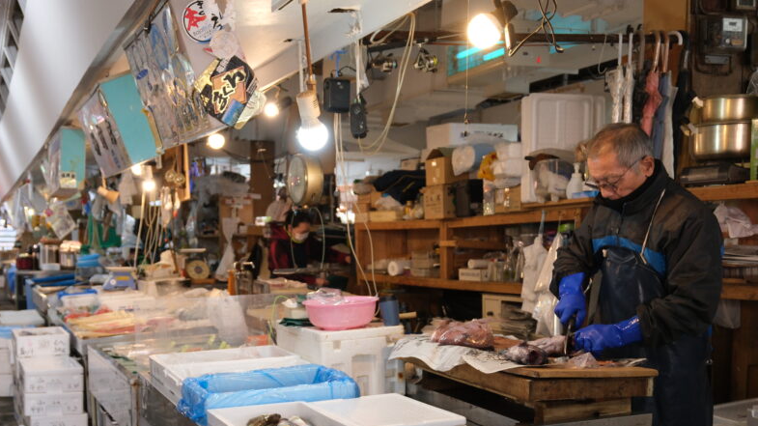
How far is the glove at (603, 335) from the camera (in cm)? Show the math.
Opposite edges: (572, 343), (641, 331)
Physical size: about 22.7 cm
Size in the image = sqrt((641 - 572)^2 + (343 - 331)^2) = 70 px
Focal length: about 930 px
Depth = focal length * physical size / size in the image = 930 * 22.7 / 70 = 301.6 cm
